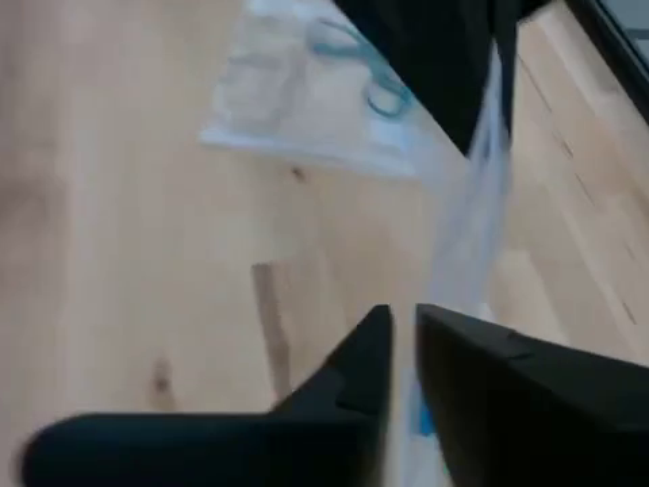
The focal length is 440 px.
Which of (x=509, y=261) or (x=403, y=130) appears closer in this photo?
(x=509, y=261)

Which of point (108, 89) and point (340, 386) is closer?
point (340, 386)

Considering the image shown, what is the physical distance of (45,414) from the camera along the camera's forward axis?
0.200m

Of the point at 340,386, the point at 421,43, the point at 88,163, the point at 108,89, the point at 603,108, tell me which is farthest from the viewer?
the point at 603,108

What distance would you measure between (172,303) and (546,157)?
0.283m

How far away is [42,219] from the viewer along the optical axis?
0.793 feet

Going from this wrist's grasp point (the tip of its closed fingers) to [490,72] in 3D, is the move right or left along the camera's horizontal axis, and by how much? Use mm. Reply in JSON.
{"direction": "right", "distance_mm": 28}

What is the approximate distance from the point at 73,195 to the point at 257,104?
125 millimetres

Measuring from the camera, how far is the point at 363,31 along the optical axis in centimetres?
14.0

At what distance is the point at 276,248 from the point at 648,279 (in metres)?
0.255

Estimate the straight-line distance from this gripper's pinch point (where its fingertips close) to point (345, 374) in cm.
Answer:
4.3

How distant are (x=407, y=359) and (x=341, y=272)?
6.1cm

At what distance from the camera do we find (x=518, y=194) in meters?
0.302

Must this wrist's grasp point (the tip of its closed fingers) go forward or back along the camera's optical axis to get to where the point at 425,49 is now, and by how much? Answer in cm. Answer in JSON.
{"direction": "forward", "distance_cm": 2.0}

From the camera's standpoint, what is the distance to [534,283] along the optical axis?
0.270 m

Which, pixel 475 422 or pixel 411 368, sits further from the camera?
pixel 411 368

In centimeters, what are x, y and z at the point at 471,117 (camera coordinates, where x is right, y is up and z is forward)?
(4.3, 3.7, 12.4)

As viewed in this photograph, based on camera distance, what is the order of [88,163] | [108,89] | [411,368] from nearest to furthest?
[411,368]
[88,163]
[108,89]

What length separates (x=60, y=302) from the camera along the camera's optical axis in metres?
0.223

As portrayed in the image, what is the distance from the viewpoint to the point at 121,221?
248 millimetres

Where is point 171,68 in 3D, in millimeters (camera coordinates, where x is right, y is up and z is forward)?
(-103, 119, 305)

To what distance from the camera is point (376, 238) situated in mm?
266

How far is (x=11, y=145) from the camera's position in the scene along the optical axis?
0.852ft

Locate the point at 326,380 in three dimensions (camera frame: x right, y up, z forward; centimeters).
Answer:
(0.0, -2.1, 6.6)

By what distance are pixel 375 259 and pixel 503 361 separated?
0.651 feet

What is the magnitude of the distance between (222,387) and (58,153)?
16.6cm

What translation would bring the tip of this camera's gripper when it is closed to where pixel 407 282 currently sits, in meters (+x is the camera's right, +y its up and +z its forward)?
(0.030, -0.004, 0.148)
